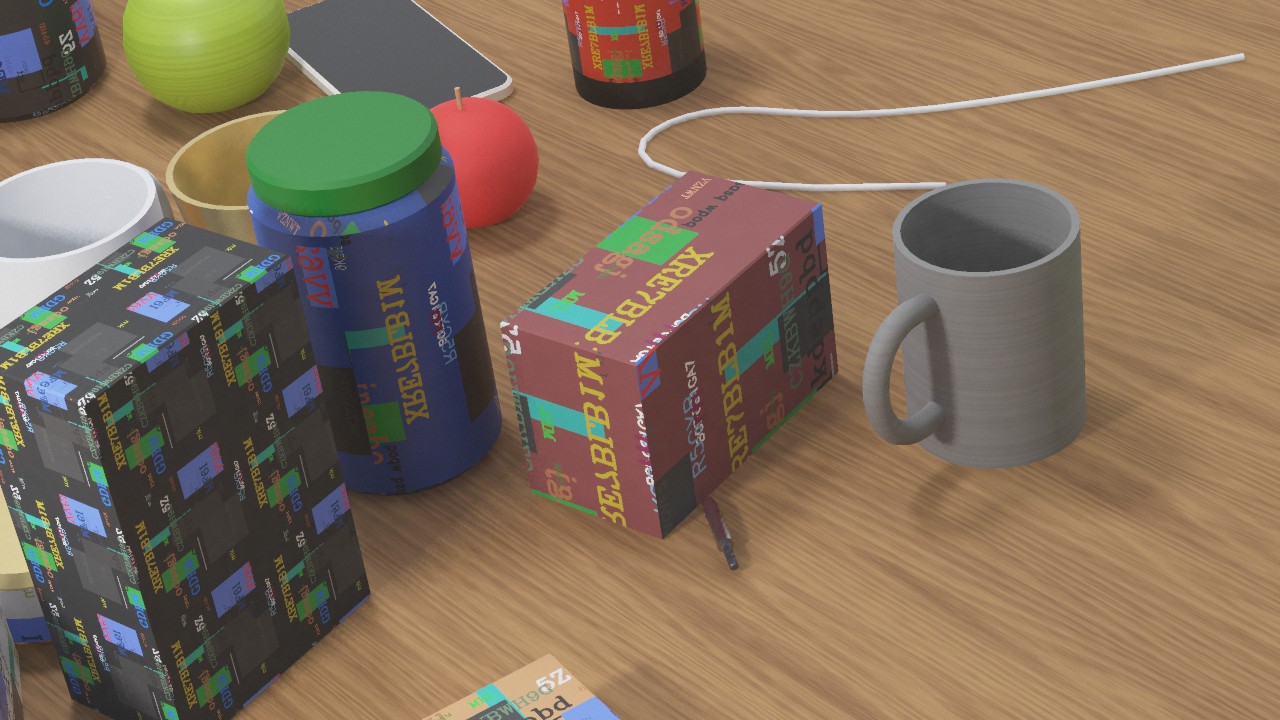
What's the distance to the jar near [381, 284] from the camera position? 95.4 cm from the camera.
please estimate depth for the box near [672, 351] About 94.1 cm.
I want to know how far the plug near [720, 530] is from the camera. Close to 95.9 cm.
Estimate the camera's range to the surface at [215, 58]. It's 126.2 cm away.
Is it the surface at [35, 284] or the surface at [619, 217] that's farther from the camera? The surface at [619, 217] is the more distant one.
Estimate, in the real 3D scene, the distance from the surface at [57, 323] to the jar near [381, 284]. approx 13.8 cm
